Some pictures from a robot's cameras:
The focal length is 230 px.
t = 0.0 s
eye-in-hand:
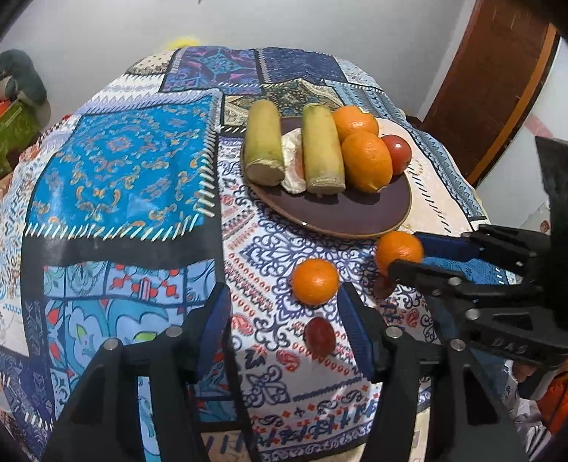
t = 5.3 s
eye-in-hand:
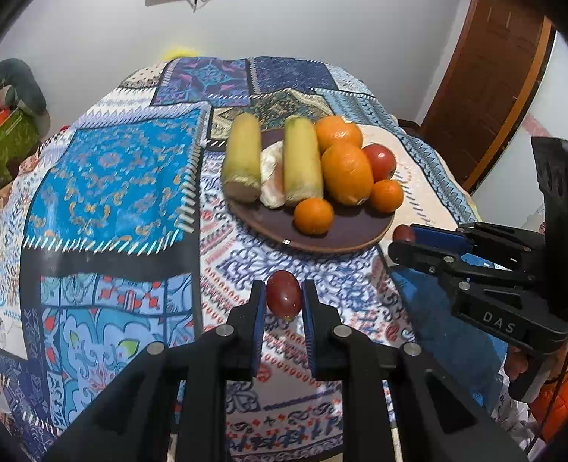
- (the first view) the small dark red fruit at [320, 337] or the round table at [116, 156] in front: small dark red fruit
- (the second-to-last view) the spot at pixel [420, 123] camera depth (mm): 1792
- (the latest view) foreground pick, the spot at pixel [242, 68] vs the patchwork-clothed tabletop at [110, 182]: patchwork-clothed tabletop at [110, 182]
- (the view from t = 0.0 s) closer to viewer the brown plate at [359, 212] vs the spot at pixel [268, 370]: spot at pixel [268, 370]
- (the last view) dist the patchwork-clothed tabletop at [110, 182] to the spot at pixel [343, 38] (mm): 1514
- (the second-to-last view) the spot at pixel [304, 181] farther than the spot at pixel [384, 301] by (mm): 41
